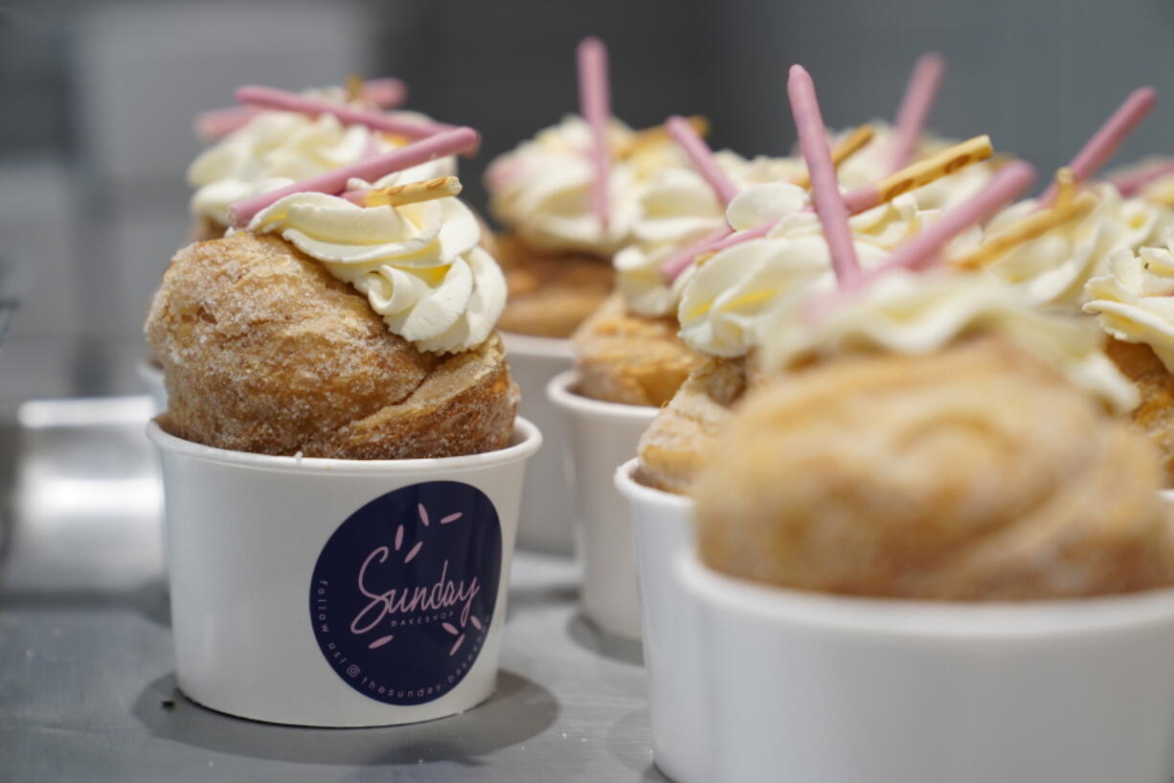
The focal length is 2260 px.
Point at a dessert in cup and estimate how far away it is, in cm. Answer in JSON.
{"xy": [339, 448], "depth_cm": 54.3}
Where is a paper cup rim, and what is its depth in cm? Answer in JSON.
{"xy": [341, 466], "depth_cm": 53.3}
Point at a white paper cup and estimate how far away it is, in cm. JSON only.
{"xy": [341, 581], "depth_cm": 54.1}
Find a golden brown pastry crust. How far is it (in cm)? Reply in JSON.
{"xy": [309, 363], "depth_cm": 54.0}
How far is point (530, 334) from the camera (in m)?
0.724
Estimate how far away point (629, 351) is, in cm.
63.0
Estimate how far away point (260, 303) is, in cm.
54.0
